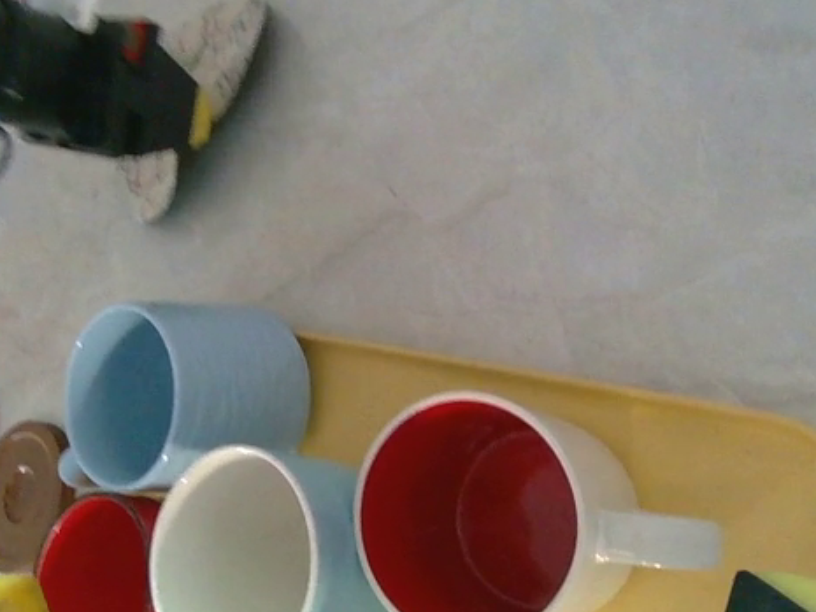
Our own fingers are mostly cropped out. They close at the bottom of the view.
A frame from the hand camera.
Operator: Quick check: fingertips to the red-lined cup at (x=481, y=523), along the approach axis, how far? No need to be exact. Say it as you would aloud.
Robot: Seventeen centimetres
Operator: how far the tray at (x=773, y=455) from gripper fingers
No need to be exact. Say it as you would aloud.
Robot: Twenty-one centimetres
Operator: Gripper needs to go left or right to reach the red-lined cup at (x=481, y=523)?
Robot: Right
